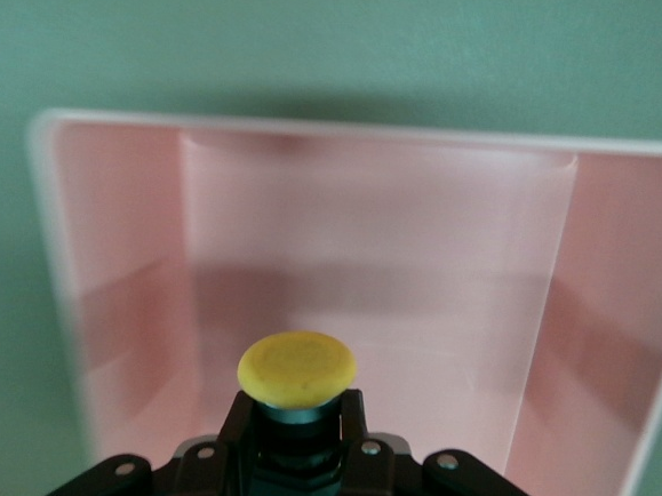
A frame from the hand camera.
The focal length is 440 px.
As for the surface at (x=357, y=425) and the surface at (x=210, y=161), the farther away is the surface at (x=210, y=161).
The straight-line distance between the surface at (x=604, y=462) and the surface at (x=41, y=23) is 37.1 cm.
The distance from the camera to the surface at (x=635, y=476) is 18.5 cm.
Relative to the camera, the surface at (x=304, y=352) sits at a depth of 15.9 cm.
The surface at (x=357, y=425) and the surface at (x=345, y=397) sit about 1.7 cm from each other.
